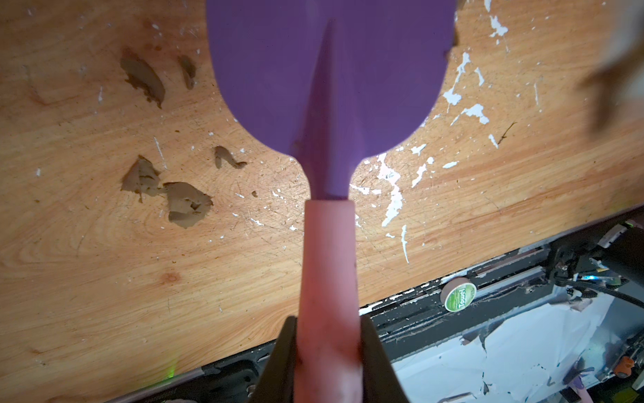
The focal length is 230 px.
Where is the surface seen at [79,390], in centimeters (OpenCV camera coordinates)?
(-24.0, 17.5, 23.8)

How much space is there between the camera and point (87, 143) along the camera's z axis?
153mm

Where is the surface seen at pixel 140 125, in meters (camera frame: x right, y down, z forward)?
(-0.120, -0.048, 0.155)

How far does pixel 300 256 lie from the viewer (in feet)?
0.749

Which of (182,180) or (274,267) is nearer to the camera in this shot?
(182,180)

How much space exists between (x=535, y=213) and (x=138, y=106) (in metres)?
0.402

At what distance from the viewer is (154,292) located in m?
0.210

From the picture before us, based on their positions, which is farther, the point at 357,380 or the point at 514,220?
the point at 514,220

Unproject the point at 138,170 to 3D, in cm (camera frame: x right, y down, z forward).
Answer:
(-12.7, -2.1, 16.3)

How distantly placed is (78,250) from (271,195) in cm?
15.0

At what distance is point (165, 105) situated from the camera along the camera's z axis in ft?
0.505

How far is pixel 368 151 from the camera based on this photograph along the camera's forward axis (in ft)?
0.282

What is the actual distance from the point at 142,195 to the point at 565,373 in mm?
825

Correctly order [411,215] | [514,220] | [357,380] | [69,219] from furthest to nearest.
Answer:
[514,220] → [411,215] → [69,219] → [357,380]

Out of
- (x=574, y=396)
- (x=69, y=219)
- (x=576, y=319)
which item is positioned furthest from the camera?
(x=574, y=396)

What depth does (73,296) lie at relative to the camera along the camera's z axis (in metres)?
0.195

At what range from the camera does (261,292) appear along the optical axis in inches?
9.27

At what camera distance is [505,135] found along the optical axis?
221mm

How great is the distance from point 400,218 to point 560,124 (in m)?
0.183

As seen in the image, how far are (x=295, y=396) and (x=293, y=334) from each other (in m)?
0.013

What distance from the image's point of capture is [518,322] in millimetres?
373

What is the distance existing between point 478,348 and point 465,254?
0.667 ft
